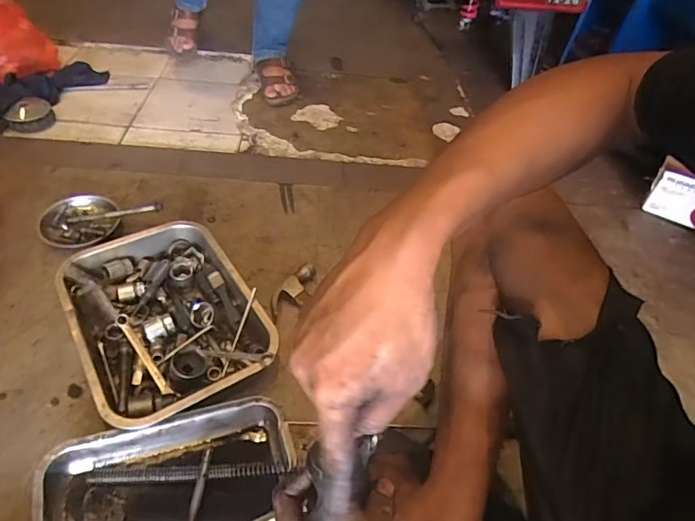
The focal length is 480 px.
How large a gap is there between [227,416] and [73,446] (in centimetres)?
19.5

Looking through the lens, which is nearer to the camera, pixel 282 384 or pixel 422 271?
pixel 422 271

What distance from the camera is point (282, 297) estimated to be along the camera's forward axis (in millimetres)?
859

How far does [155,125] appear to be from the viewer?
52.18 inches

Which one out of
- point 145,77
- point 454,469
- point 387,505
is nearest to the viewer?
point 387,505

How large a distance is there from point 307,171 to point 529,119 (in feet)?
3.391

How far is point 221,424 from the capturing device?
0.668 m

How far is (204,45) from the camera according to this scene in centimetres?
181.6

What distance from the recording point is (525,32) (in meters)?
1.591

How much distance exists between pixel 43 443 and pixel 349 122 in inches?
45.16

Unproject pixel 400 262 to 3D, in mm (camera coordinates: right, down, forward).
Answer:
(27, 0, 245)

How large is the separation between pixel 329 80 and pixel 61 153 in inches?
35.52

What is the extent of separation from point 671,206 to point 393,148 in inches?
27.29

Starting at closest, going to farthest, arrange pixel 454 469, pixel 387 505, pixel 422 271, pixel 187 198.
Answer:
pixel 422 271 < pixel 387 505 < pixel 454 469 < pixel 187 198

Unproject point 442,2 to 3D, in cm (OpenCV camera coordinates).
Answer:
(50.6, -138.7, 252.8)

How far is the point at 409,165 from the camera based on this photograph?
1.279 metres

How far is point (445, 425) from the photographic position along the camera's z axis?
0.550 metres

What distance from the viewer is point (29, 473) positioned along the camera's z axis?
61.5 centimetres

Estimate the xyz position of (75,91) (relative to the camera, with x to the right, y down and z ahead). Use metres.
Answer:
(-0.874, -0.542, 1.445)

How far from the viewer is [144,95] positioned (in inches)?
58.45

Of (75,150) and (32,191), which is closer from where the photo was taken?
(32,191)

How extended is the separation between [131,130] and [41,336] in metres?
0.742

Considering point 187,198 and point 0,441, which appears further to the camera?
point 187,198
